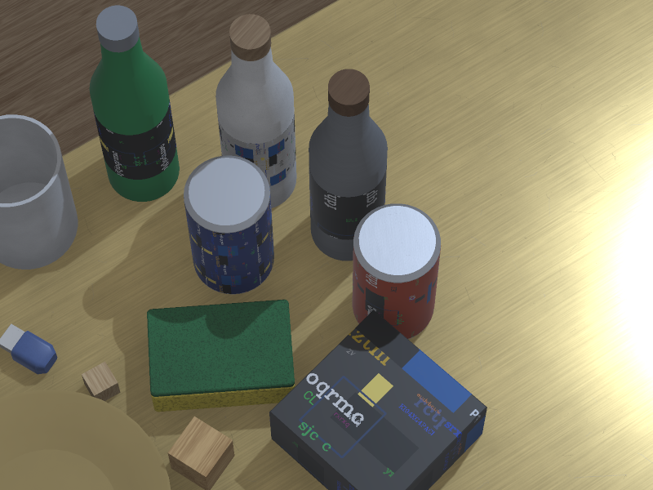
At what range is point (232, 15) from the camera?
2.367 meters

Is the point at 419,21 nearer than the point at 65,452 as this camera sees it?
No

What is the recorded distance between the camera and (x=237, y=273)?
1607 mm

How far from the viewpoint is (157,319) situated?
1.595 meters

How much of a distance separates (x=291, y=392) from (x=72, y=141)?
0.910 meters

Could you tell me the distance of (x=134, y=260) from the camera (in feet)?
5.448

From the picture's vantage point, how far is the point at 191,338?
62.51 inches

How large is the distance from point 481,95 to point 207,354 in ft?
1.113

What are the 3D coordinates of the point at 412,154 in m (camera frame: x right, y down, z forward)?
(0.072, -0.075, 1.701)

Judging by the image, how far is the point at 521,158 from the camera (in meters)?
1.699

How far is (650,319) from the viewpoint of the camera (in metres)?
1.636

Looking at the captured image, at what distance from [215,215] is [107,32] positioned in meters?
0.163

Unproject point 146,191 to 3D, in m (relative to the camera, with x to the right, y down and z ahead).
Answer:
(-0.147, -0.044, 1.667)

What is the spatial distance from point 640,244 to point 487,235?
125 mm

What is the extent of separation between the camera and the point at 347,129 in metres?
1.490

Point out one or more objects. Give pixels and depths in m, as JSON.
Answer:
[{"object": "bottle", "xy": [258, 108], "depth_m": 1.541}, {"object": "box", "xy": [377, 415], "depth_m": 1.538}]

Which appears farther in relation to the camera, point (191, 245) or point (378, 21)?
point (378, 21)
